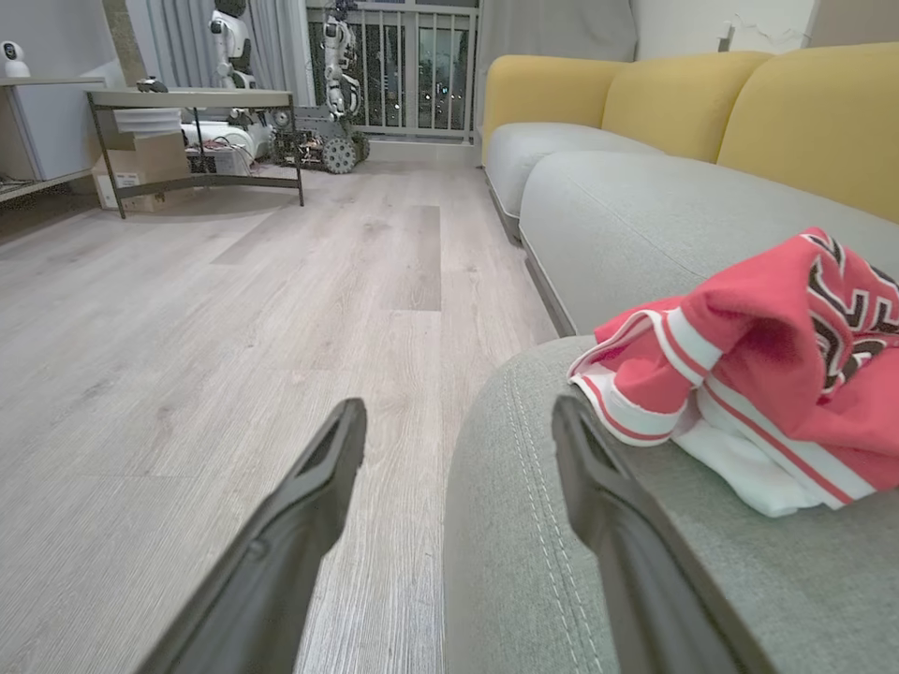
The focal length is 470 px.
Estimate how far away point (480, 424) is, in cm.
35.8
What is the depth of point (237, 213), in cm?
206.5
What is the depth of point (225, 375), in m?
0.955
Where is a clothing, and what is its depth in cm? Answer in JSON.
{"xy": [799, 371], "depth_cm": 17.9}
